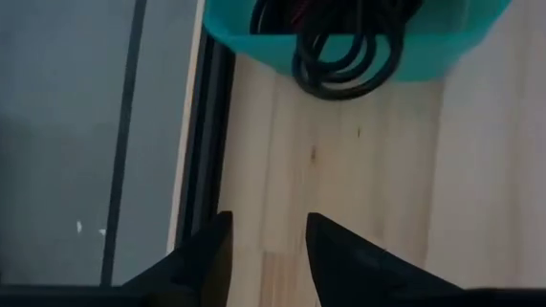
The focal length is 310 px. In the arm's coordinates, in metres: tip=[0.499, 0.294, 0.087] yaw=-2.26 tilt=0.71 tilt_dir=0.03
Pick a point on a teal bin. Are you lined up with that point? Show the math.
Teal bin: at (449, 25)
Where the gripper would land if it went straight down: (332, 228)
Error right in the picture ≈ 0.066 m
Error up in the picture ≈ 0.101 m
Picture right, in the arm's axes = (cos(yaw), sin(yaw)) = (cos(-2.26), sin(-2.26)) = (-0.636, -0.772)
Picture up, in the arm's axes = (-sin(yaw), cos(yaw)) = (0.772, -0.636)
Move = error right · picture right + error up · picture up = 0.066 · (-0.636, -0.772) + 0.101 · (0.772, -0.636) = (0.036, -0.115) m
Target = tip + move = (0.499, 0.294) + (0.036, -0.115) = (0.535, 0.179) m
Distance to move = √(0.036² + (-0.115)²) = 0.121 m
Lined up (within 0.02 m)? 0.121 ≥ 0.02, so no
